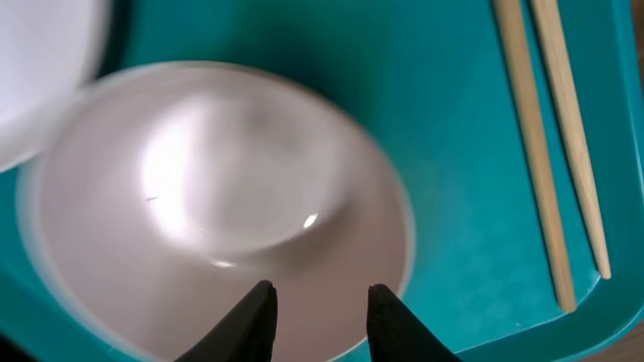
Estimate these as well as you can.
Question: Give me the depth of the teal tray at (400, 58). Report lengths in inches. Roughly is fine. Just the number.
Answer: 5

Question: Tell me which way, left or right, the TCP should go for the teal tray.
Answer: right

